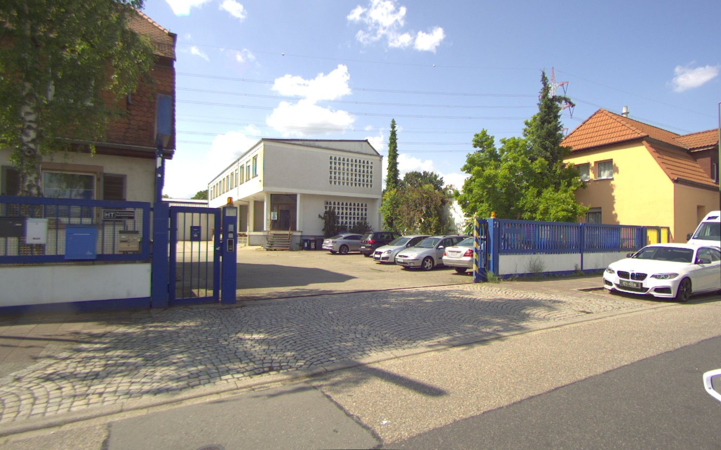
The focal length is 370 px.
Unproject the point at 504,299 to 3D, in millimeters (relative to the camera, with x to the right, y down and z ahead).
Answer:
(3203, 1577, 8409)

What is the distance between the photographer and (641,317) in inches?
276

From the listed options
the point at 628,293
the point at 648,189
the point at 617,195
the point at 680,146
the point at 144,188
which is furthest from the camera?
the point at 680,146

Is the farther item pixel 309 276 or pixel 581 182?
pixel 581 182

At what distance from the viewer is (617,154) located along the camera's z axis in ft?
62.0

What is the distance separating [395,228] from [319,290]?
23579mm

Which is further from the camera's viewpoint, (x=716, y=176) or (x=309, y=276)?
(x=716, y=176)

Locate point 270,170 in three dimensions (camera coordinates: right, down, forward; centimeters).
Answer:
(-745, -445, 2954)

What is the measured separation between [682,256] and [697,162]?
1483 centimetres

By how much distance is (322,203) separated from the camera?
108ft

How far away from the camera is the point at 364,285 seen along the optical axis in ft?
34.6

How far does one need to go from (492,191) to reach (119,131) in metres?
15.2

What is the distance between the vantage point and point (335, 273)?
14271 millimetres

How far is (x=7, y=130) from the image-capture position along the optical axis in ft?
20.7

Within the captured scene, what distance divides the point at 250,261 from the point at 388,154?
57.7 ft

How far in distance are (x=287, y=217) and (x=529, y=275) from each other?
2807 centimetres

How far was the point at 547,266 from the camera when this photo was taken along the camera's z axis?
511 inches

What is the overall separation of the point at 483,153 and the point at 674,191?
31.0 feet

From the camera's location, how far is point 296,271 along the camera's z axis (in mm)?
14463

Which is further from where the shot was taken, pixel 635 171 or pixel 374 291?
pixel 635 171

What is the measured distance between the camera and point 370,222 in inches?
1392

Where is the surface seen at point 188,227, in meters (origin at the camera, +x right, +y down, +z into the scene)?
(-3.56, -0.01, 7.52)

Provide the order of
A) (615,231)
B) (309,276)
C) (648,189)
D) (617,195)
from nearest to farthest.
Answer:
(309,276) < (615,231) < (648,189) < (617,195)
